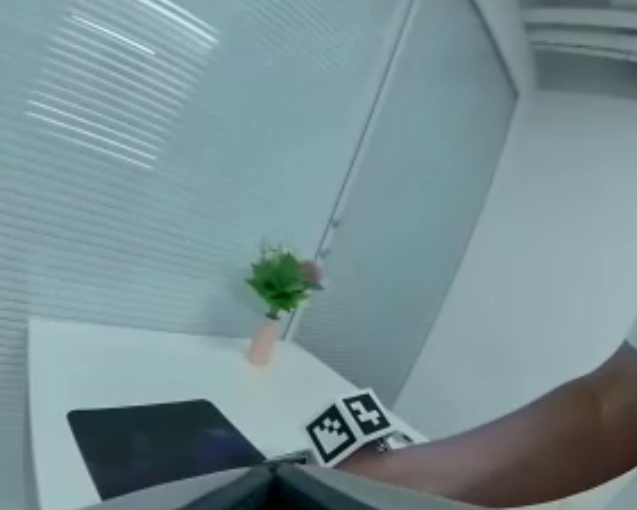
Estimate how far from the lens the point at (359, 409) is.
38.3 centimetres.

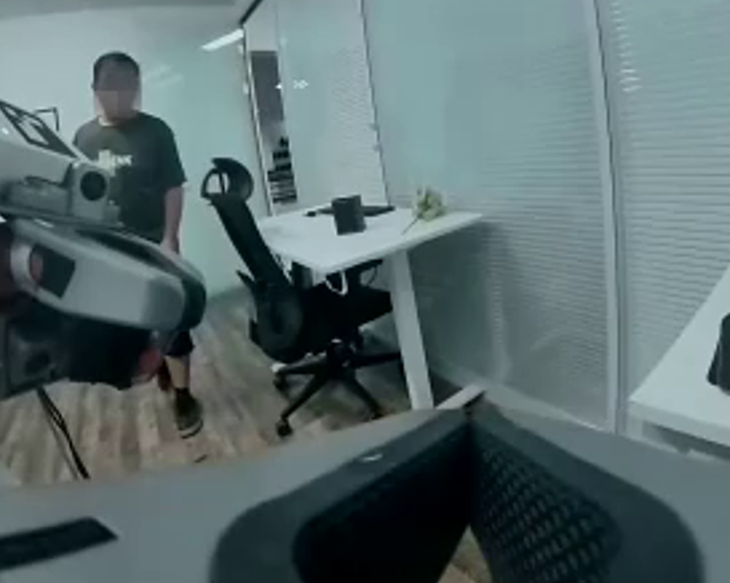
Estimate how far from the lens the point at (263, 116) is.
357.7 centimetres.

